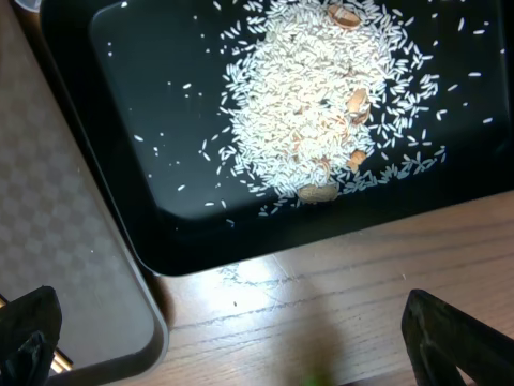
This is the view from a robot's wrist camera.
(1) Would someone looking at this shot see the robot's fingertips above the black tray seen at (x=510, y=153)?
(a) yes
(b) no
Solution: b
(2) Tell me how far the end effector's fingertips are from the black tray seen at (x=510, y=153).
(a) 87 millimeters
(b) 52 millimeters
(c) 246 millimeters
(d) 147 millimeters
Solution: c
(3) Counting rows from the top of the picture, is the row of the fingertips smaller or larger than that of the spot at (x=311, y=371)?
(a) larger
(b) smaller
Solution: b
